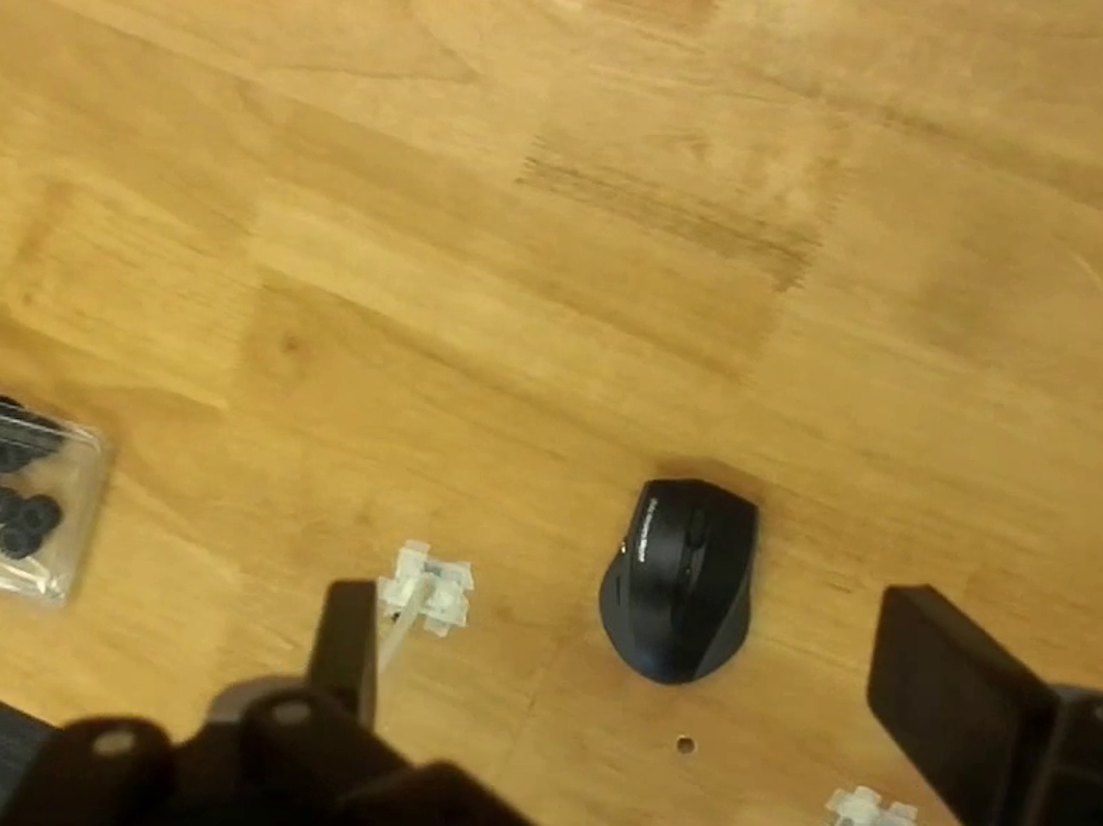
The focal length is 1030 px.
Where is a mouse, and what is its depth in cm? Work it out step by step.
Pixel: (682, 565)
Opposite edges: (667, 684), (686, 480)
Size in pixels = √((686 - 667)² + (684 - 480)²) = 205 px
True size ≈ 10.0 cm
Distance = focal length × true size / size in pixels = 1030 × 10.0 / 205 = 50.2 cm
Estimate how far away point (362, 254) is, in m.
0.495
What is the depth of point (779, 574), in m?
0.495
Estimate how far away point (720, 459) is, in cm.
48.7
